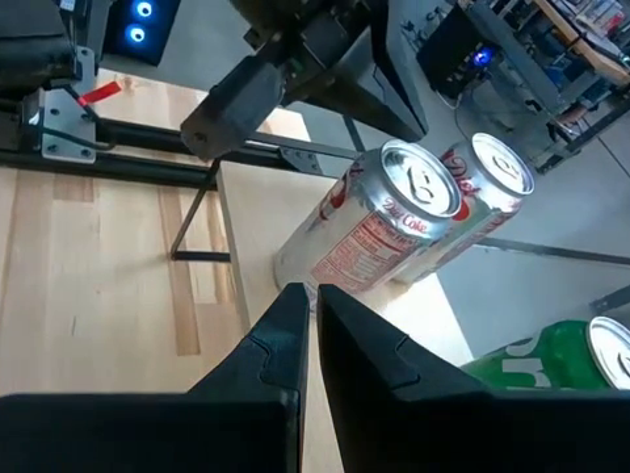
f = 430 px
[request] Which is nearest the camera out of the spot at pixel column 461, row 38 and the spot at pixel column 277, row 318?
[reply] the spot at pixel column 277, row 318
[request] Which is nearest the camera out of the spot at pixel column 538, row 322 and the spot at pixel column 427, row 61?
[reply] the spot at pixel column 538, row 322
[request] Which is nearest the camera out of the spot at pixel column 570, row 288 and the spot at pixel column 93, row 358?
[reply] the spot at pixel column 93, row 358
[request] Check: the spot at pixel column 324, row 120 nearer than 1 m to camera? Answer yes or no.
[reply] no
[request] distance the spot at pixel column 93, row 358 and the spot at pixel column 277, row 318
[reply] 0.3 m
